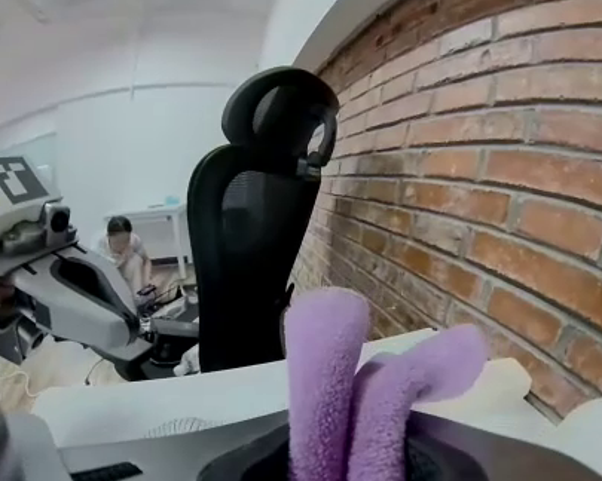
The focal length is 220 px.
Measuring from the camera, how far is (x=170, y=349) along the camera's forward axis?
0.651 meters

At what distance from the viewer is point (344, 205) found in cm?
69.1

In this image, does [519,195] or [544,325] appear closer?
[544,325]

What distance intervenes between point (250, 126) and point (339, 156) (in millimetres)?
414

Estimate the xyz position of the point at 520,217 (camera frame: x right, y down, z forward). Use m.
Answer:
(0.262, -0.045, 0.200)

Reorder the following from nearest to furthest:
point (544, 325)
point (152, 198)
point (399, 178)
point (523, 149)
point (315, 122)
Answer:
1. point (544, 325)
2. point (523, 149)
3. point (399, 178)
4. point (315, 122)
5. point (152, 198)

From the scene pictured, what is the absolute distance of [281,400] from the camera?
19.6cm

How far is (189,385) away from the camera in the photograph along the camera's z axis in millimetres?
215

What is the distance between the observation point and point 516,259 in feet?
0.658

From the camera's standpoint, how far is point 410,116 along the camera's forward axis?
40.6cm

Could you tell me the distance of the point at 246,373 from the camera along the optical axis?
0.237 metres

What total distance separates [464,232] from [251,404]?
0.361m

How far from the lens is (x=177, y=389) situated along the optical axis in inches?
8.14

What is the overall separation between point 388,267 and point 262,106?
1.305 ft

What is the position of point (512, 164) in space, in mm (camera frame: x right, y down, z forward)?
(258, -116, 213)

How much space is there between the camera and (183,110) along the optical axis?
2.524m

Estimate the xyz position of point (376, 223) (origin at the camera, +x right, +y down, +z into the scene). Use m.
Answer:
(0.176, -0.045, 0.515)

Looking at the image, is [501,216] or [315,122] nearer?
[501,216]

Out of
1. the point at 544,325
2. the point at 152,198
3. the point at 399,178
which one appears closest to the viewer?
the point at 544,325

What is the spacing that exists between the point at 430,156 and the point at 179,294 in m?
2.019

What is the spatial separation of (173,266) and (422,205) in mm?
2911

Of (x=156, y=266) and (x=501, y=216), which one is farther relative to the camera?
(x=156, y=266)

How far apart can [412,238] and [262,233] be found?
286 mm
